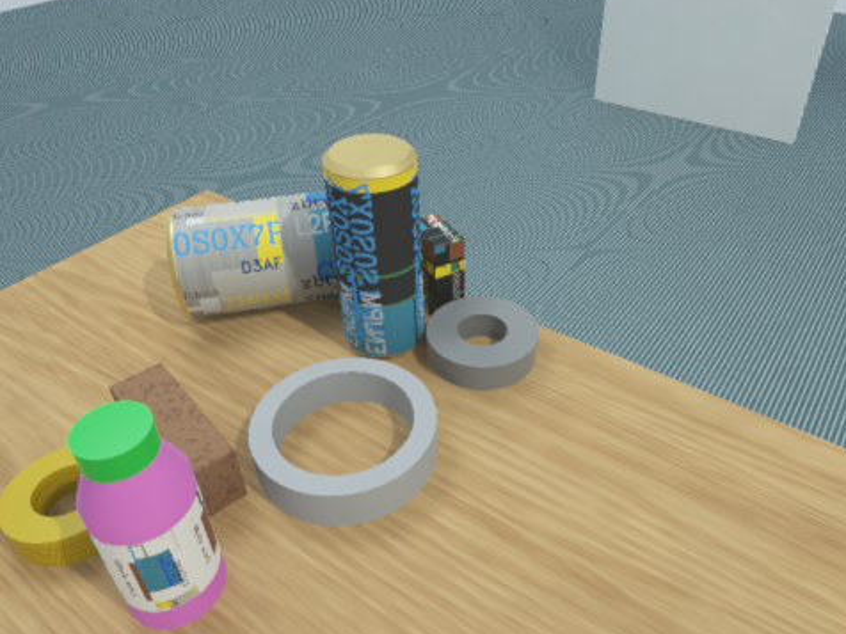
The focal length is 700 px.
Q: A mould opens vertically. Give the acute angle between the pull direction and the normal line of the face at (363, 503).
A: 90 deg
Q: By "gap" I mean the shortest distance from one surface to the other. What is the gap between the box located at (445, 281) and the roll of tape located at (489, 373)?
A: 0.5 centimeters
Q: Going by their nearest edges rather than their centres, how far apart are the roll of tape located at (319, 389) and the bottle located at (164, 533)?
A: 3.5 centimeters
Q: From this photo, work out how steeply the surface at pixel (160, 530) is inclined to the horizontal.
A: 90 deg
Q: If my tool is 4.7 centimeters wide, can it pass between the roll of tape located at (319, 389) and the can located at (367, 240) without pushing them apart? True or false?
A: false
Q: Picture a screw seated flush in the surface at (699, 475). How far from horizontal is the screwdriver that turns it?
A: 90 deg
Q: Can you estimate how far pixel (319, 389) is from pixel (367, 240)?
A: 9.2 centimeters
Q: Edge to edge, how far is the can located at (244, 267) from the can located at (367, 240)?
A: 0.9 centimeters
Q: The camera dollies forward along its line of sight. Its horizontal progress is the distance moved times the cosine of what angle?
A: 38 deg
